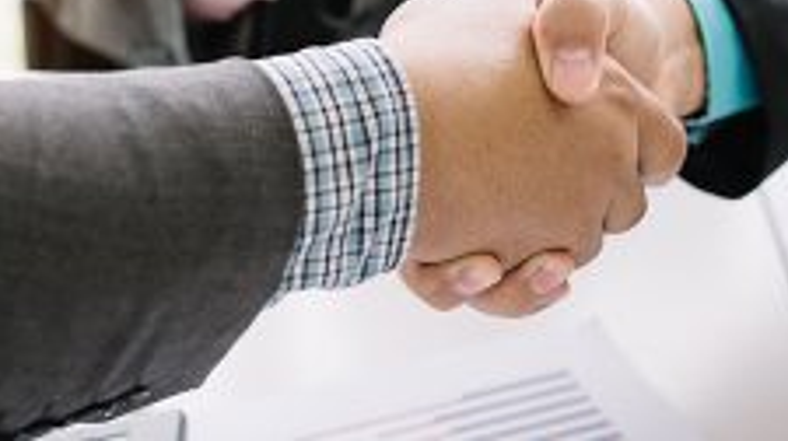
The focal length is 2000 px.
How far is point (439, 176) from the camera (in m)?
0.733
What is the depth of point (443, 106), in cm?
73.9
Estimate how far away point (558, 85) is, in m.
0.763
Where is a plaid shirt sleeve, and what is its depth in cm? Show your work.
Pixel: (348, 162)
Edge pixels: (348, 43), (351, 285)
Size in the image = √((351 − 348)² + (285 − 43)²) = 242 px
Real size ≈ 8.5 cm
Distance from the camera = focal length × real size ÷ size in the image = 2000 × 8.5 ÷ 242 = 70.2 cm
